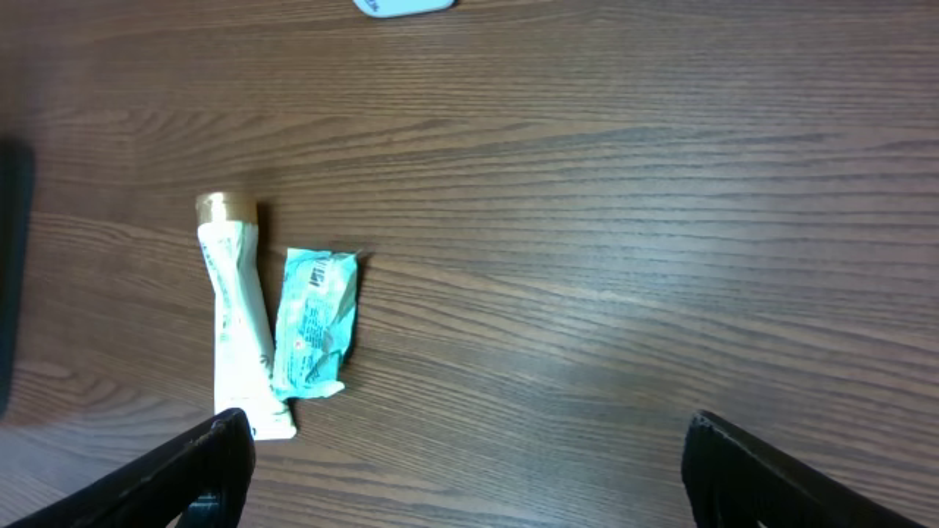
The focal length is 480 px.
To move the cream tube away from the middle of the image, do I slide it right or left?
left

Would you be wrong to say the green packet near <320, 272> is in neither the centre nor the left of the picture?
yes

